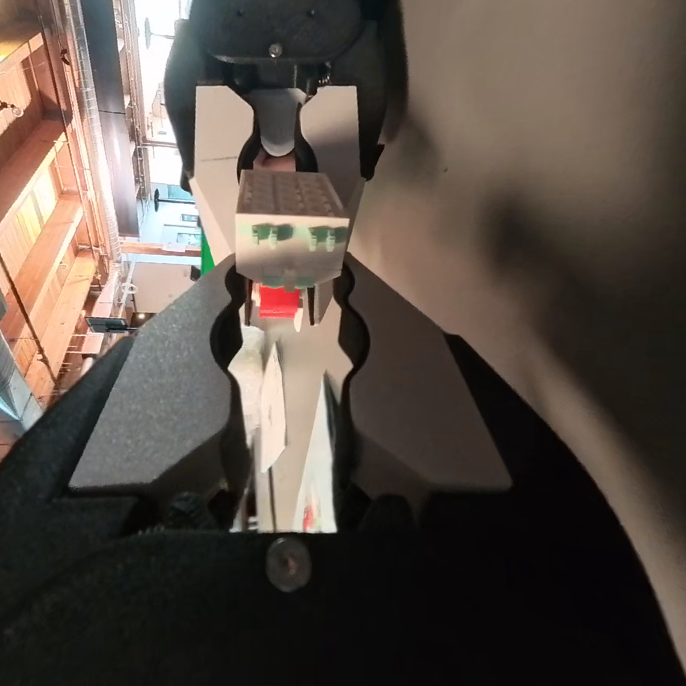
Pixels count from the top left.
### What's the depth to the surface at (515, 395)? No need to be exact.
3 in.

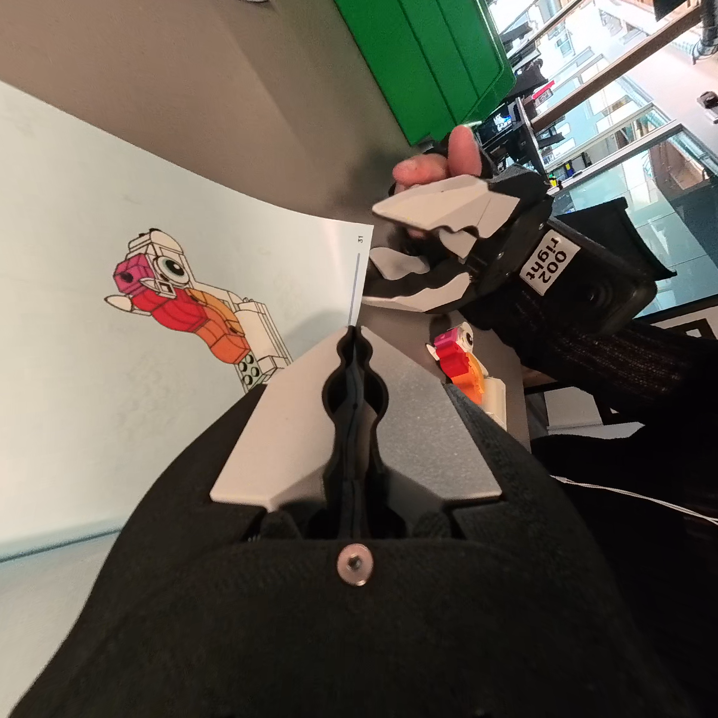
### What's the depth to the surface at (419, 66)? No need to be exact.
12 in.

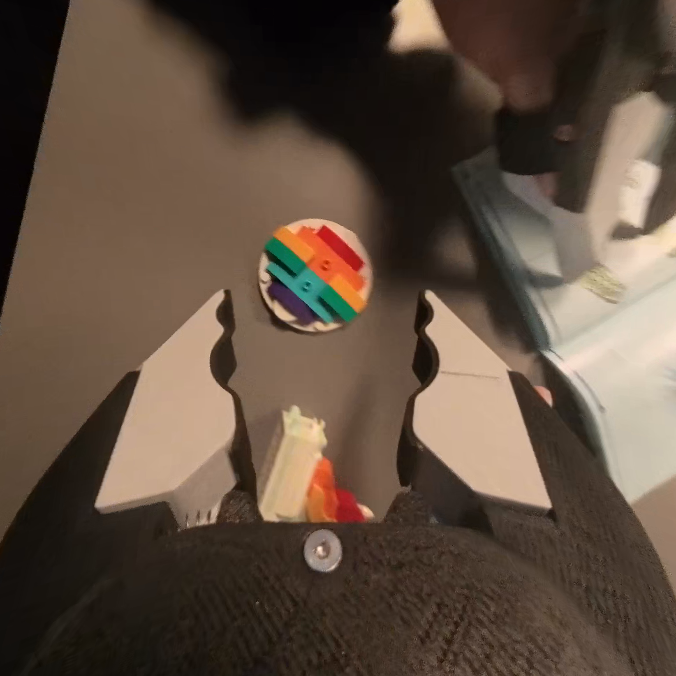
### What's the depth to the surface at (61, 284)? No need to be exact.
7 in.

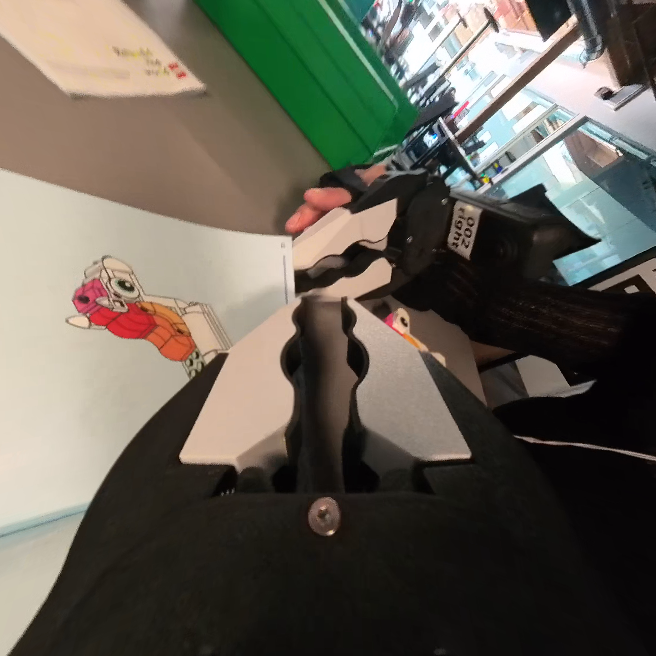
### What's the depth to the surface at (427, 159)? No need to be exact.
176 in.

